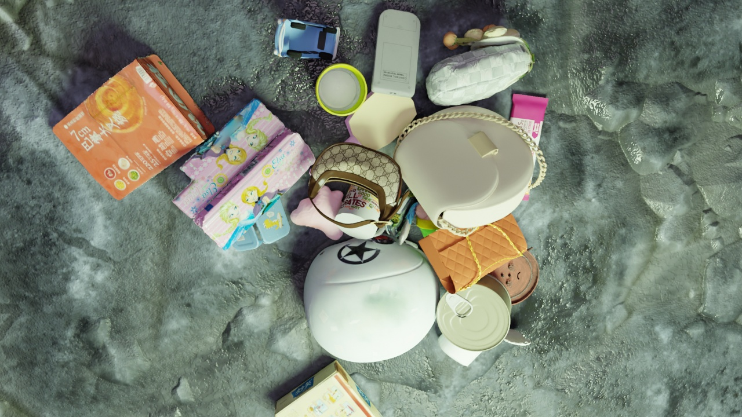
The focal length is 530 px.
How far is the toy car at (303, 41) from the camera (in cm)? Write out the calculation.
Edge pixels: (274, 36), (338, 41)
Actual size ≈ 10.5 cm
Size in the image = √((338 − 274)² + (41 − 36)²) = 64 px
Distance = focal length × actual size ÷ size in the image = 530 × 10.5 ÷ 64 = 87.0 cm
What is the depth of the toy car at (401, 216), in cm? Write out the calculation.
Edge pixels: (413, 194), (390, 236)
Actual size ≈ 8.9 cm
Size in the image = √((413 − 390)² + (236 − 194)²) = 48 px
Distance = focal length × actual size ÷ size in the image = 530 × 8.9 ÷ 48 = 98.3 cm
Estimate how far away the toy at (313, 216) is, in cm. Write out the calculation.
Edge pixels: (328, 186), (328, 237)
Actual size ≈ 9.3 cm
Size in the image = 237 − 186 = 51 px
Distance = focal length × actual size ÷ size in the image = 530 × 9.3 ÷ 51 = 96.6 cm
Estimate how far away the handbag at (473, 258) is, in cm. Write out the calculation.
Edge pixels: (434, 270), (517, 223)
Actual size ≈ 16.6 cm
Size in the image = √((517 − 434)² + (270 − 223)²) = 95 px
Distance = focal length × actual size ÷ size in the image = 530 × 16.6 ÷ 95 = 92.6 cm
